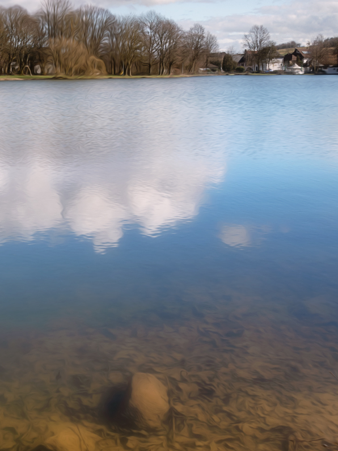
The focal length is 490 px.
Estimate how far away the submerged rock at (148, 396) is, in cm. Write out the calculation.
Endpoints: (148, 373), (148, 427)
Real size: about 34.6 cm
Apparent size = 427 - 373 = 54 px
Depth = focal length * real size / apparent size = 490 * 34.6 / 54 = 314.0 cm
